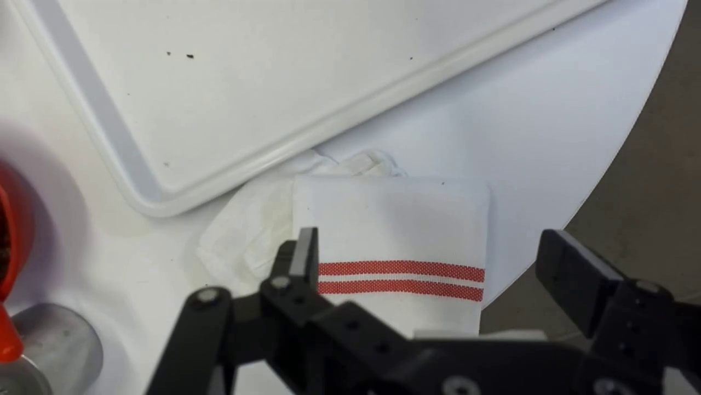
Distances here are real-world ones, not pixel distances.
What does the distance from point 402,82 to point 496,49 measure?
0.069m

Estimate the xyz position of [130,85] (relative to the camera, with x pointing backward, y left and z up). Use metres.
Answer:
(-0.317, 0.175, 0.089)

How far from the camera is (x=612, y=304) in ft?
0.334

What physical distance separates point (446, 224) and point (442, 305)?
0.067m

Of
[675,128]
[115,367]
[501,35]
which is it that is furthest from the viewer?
[675,128]

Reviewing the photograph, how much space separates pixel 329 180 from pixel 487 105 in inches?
5.26

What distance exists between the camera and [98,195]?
1.100 ft

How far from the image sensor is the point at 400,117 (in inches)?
12.30

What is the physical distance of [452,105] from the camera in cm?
30.9

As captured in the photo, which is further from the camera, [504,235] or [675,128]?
[675,128]

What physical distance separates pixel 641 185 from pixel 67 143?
1273 mm

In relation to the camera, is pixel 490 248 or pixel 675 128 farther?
pixel 675 128

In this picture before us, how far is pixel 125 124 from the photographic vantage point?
1.054 feet

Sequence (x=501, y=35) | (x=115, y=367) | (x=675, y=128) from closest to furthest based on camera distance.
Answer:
1. (x=501, y=35)
2. (x=115, y=367)
3. (x=675, y=128)

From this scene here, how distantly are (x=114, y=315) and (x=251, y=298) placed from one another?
307 mm

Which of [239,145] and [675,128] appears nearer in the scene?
[239,145]

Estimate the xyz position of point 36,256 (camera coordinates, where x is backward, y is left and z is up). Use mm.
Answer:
(-349, 274, -50)

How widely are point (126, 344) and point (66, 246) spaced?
100 millimetres

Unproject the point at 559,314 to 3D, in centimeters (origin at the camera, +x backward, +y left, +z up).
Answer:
(-117.5, -60.8, -33.9)

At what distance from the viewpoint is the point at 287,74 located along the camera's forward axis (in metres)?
0.308

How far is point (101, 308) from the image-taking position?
1.163 feet

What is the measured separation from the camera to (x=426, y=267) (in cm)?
31.2

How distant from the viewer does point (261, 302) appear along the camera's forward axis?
11.2 centimetres
